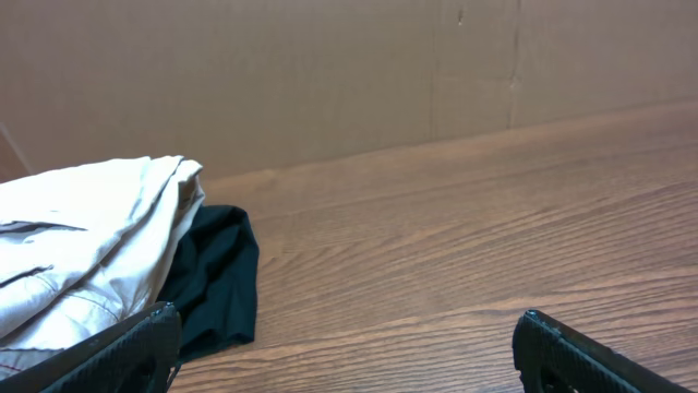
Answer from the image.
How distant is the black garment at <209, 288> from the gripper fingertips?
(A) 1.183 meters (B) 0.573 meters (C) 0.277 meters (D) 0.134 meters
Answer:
(C) 0.277 meters
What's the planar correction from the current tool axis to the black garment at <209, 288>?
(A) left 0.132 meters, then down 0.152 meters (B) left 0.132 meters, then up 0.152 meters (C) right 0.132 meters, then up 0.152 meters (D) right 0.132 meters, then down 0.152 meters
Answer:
(A) left 0.132 meters, then down 0.152 meters
